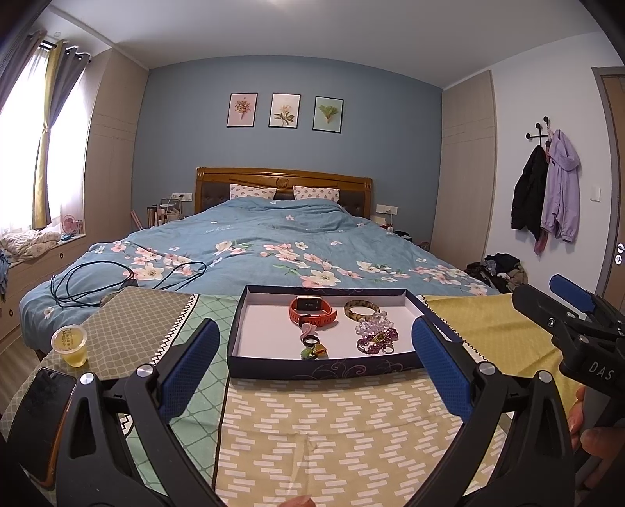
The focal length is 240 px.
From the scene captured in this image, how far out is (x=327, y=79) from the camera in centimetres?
212.0

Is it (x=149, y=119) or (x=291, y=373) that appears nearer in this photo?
(x=291, y=373)

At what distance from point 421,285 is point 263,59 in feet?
8.879

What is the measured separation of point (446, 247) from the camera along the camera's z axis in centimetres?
236.9

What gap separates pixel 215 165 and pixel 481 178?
265.9cm

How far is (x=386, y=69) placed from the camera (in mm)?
2106

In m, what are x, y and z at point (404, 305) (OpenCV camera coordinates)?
(0.174, 0.105, 0.436)

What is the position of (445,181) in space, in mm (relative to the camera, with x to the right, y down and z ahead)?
(1492, -791, 2373)

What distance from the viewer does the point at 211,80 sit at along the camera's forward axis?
6.519 ft

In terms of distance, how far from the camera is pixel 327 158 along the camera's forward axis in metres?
2.356

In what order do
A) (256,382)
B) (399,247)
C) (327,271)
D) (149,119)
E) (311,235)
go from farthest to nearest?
1. (149,119)
2. (311,235)
3. (399,247)
4. (327,271)
5. (256,382)

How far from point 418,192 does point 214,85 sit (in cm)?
261.4

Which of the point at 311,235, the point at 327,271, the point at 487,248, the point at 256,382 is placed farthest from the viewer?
the point at 487,248

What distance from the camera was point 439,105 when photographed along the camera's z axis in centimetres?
226.6

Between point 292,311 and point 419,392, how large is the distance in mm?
213

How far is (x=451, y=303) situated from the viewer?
0.442 metres

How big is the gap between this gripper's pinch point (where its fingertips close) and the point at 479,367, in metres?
0.090

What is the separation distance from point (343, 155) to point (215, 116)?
1.449 m

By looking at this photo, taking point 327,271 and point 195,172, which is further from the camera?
point 195,172

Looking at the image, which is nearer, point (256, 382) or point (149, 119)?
point (256, 382)

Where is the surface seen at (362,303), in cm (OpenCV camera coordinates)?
(8.7, 9.5, 42.5)

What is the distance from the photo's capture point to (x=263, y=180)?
2.259 m

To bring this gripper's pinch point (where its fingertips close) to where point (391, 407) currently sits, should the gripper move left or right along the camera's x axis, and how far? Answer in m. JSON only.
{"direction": "right", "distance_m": 0.079}

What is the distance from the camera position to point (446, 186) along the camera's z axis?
2369 mm

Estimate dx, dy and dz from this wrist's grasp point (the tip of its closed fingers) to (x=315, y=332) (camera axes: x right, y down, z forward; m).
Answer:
(0.001, 0.083, 0.202)

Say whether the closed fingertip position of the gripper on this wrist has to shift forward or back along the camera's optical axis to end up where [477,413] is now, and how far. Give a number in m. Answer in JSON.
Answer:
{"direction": "back", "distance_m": 0.090}

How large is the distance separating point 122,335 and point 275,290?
264mm
